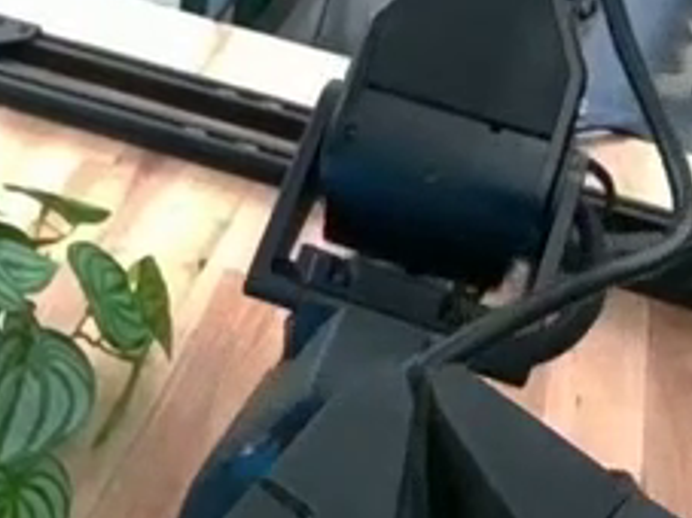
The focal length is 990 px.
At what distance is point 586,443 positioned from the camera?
536 mm

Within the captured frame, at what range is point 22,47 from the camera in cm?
69.7

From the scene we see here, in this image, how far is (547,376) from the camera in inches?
22.43

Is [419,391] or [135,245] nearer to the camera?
[419,391]

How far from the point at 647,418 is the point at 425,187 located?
1.140ft

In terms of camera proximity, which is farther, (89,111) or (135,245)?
(89,111)

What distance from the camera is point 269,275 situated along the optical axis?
0.844ft

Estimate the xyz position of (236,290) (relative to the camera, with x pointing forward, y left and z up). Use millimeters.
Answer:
(575, 64, -19)

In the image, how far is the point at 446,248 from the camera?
0.871 ft

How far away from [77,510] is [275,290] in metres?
0.25

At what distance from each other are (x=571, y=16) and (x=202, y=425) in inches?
12.10

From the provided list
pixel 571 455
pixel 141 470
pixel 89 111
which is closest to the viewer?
pixel 571 455

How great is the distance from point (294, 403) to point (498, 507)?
13.6 centimetres

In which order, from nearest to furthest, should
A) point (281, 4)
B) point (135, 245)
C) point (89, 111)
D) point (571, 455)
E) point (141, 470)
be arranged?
1. point (571, 455)
2. point (141, 470)
3. point (135, 245)
4. point (89, 111)
5. point (281, 4)

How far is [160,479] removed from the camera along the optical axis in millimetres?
471

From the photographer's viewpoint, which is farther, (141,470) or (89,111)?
(89,111)

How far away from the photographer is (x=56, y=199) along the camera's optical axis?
0.49 meters

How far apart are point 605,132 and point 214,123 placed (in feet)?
0.98

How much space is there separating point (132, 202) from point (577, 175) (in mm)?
395

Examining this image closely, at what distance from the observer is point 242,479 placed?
0.20 meters

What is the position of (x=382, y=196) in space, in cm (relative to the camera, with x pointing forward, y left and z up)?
(26.2, -0.9, 1.7)

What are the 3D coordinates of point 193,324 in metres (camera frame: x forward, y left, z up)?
(0.549, 0.085, -0.036)

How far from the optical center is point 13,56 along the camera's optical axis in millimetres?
694
